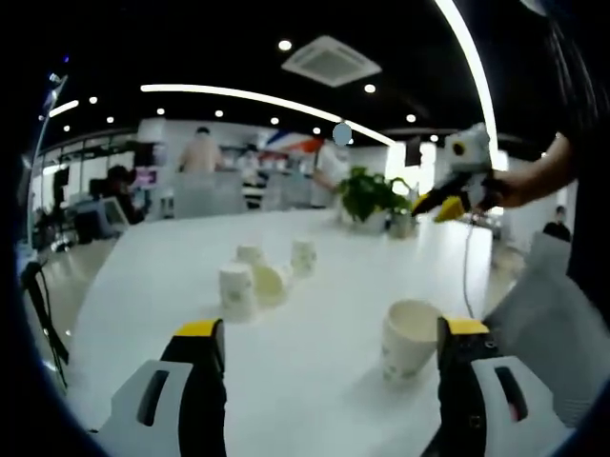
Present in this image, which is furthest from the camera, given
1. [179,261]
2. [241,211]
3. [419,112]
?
[419,112]

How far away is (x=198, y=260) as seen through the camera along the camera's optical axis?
1.494 feet

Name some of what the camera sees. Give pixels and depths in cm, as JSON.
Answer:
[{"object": "counter", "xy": [324, 286], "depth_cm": 41.7}, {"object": "plant", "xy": [374, 195], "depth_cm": 84.5}]

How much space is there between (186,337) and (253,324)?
0.225 meters

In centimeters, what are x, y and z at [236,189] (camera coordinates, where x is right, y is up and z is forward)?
(-54.6, 27.4, 113.5)

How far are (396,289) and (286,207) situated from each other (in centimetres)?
226.2

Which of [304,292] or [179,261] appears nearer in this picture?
[304,292]

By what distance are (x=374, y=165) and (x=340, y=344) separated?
19.858 ft

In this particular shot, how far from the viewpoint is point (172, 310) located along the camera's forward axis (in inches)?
9.87

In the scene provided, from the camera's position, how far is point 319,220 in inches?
44.01

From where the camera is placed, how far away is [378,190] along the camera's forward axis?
0.832 metres

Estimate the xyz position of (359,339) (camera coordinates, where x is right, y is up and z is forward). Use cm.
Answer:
(4.8, -15.2, 26.5)

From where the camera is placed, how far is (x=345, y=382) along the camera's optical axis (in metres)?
0.188

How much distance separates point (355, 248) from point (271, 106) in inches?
218.18

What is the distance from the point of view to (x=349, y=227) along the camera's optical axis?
100.6 cm

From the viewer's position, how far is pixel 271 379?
0.181m

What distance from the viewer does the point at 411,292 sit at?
406mm
